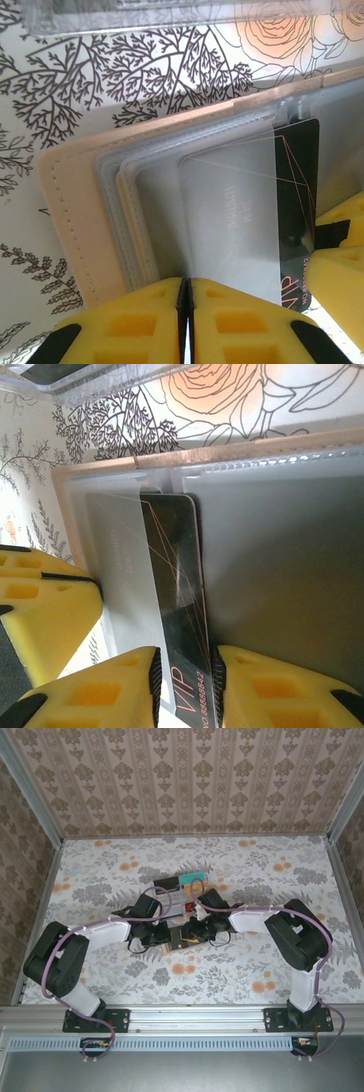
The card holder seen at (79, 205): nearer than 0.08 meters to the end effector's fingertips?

yes

